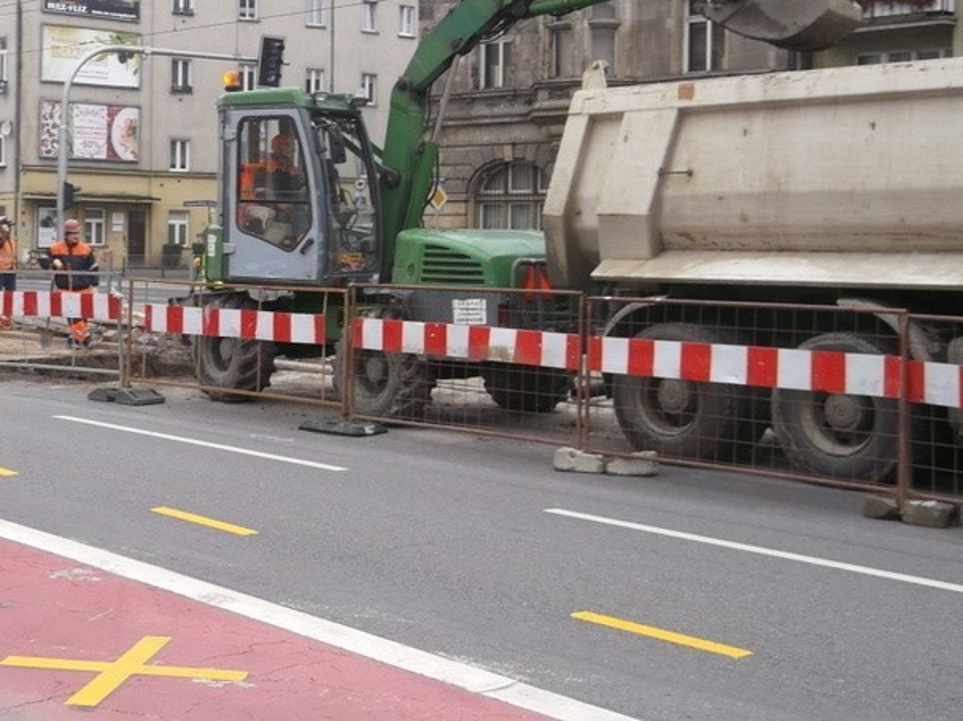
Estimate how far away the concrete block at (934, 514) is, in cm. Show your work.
Opposite edges: (900, 510), (961, 517)
Physical size ≈ 38.1 cm
Apparent size = √((961 - 900)² + (517 - 510)²) = 61 px
Focal length ≈ 1550 px
Distance = focal length · physical size / apparent size = 1550 · 38.1 / 61 = 968.1 cm
